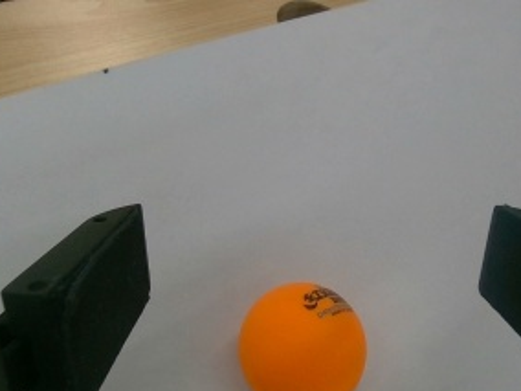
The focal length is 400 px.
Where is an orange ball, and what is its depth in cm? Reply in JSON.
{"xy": [303, 347], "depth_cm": 11.2}
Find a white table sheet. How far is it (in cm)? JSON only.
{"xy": [362, 129], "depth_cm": 20.8}
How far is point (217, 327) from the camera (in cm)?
14.6
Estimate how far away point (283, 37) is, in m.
0.234
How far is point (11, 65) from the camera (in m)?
0.218
